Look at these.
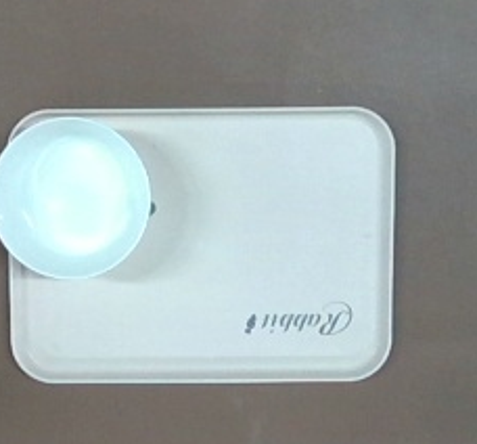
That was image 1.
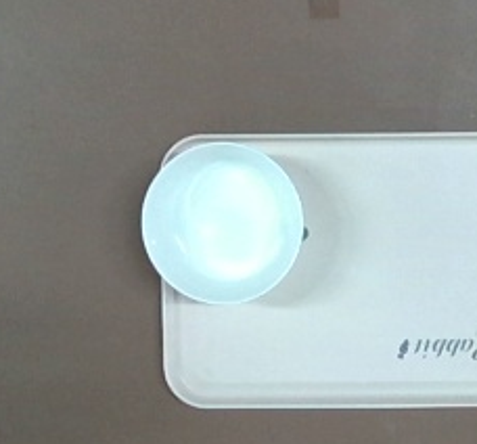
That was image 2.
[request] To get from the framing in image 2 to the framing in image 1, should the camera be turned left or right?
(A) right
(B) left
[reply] (A)
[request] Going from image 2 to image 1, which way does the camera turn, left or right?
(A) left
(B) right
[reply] (B)
